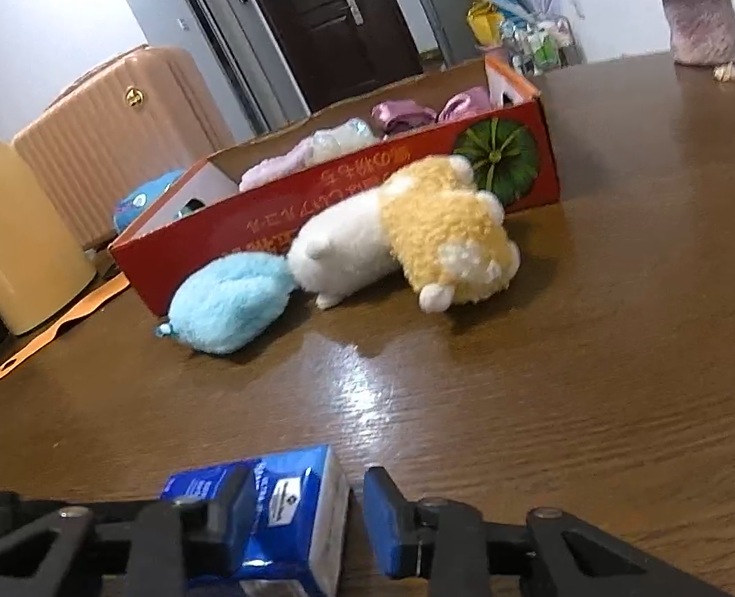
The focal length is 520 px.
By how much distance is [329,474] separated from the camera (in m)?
0.149

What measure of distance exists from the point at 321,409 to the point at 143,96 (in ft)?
1.819

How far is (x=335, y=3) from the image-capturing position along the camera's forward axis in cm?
416.5

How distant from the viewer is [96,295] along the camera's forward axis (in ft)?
1.727

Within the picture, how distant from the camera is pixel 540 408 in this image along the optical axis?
0.191 meters

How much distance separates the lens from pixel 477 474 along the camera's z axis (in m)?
0.176

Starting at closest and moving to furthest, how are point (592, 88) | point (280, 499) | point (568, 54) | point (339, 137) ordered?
point (280, 499), point (339, 137), point (592, 88), point (568, 54)

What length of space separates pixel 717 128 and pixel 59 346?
0.637 metres

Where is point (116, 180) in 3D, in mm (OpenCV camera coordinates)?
(-350, -177, 668)

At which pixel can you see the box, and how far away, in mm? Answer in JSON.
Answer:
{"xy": [361, 181], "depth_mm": 326}

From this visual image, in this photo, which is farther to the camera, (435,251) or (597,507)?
(435,251)

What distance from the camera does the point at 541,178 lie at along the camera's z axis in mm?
316

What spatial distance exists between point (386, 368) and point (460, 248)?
0.066 metres

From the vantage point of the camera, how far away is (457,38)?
2.800m

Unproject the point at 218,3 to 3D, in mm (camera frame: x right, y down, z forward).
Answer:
(-1115, -2423, 3603)

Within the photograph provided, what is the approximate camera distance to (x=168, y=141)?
0.636 meters

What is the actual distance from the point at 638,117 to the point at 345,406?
38.2 centimetres

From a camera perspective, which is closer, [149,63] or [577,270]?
[577,270]
